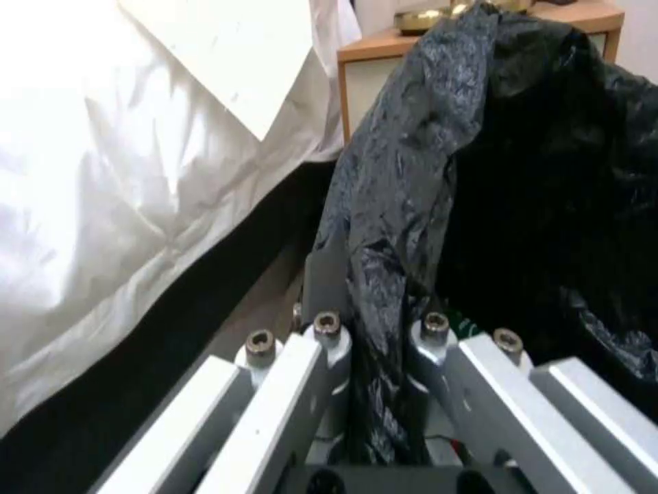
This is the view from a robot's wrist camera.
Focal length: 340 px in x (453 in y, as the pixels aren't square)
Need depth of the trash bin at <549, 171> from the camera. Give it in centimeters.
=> The distance from the camera to the trash bin at <549, 171> is 17.1cm.
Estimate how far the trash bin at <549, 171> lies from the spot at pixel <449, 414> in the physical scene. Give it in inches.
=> The segment joining the spot at pixel <449, 414> and the trash bin at <549, 171> has a length of 5.0in.
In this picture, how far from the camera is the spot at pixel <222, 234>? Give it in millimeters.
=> The camera sees the spot at pixel <222, 234> at a depth of 434mm.
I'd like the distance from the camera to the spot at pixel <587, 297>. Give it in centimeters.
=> The spot at pixel <587, 297> lies at roughly 18.6cm from the camera.
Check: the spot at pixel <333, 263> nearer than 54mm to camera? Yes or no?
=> no
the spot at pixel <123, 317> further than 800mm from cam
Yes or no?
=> no
